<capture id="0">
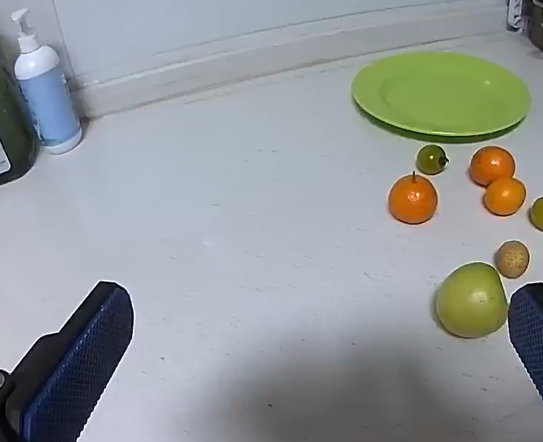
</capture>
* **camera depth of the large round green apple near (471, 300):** 26 cm
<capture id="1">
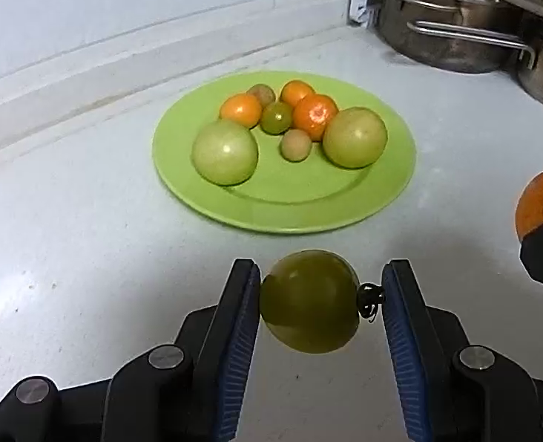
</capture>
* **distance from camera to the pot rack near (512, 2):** 40 cm
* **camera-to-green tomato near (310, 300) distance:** 12 cm
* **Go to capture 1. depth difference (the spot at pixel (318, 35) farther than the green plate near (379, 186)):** 24 cm
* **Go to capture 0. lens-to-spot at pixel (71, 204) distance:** 46 cm
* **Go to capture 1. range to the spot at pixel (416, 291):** 11 cm
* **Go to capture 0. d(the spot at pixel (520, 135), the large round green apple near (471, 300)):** 28 cm
